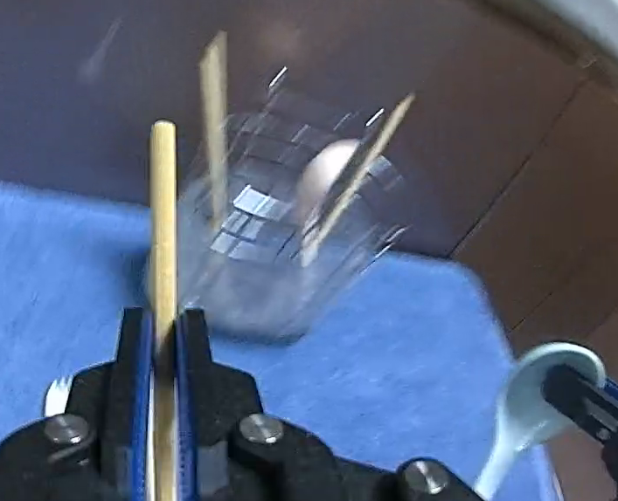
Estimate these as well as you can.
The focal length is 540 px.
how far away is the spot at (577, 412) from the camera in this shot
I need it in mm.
203 millimetres

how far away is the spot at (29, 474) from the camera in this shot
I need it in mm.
66 millimetres

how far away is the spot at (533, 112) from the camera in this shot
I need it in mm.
469 millimetres

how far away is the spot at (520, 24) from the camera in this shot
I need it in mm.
386 millimetres

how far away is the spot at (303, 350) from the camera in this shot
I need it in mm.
418 millimetres

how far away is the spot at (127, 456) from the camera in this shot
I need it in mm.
76 millimetres

